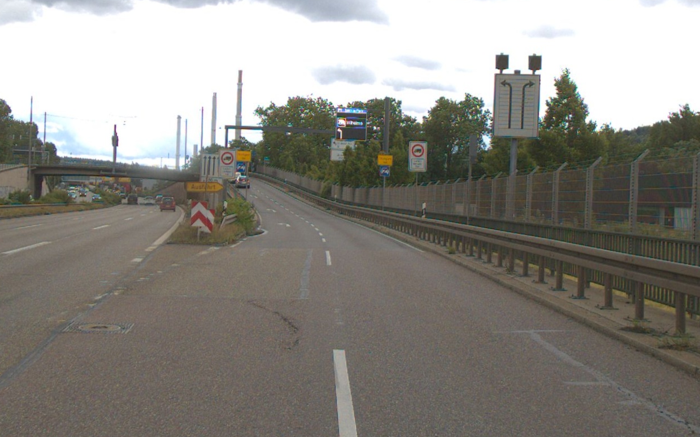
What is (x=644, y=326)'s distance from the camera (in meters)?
10.9

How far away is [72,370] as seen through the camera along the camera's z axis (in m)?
7.84

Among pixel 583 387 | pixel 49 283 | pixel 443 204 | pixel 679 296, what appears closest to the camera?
pixel 583 387

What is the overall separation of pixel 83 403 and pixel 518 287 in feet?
35.8

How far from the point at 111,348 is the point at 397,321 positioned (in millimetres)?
4057

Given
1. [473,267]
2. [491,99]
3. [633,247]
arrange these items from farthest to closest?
[491,99]
[473,267]
[633,247]

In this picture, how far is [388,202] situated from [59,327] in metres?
47.7

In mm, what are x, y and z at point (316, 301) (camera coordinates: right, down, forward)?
(-508, 1165, 13508)

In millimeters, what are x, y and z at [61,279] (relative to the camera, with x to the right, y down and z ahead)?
(-5219, 1055, 16324)

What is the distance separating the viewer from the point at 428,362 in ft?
28.7

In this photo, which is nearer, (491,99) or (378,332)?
(378,332)

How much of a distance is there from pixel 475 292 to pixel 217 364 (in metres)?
8.06

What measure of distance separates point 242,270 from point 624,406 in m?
13.0

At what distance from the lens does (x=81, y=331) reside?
32.8 ft

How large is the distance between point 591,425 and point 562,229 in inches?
493

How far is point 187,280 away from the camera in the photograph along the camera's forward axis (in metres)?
16.7

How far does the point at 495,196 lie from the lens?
27337mm

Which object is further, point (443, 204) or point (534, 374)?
point (443, 204)

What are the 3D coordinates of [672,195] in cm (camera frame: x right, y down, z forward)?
(470, -33, 1362)

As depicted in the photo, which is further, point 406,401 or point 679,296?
point 679,296

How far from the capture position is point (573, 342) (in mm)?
10302

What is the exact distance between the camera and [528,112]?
25556 millimetres

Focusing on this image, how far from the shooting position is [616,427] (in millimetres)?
6293
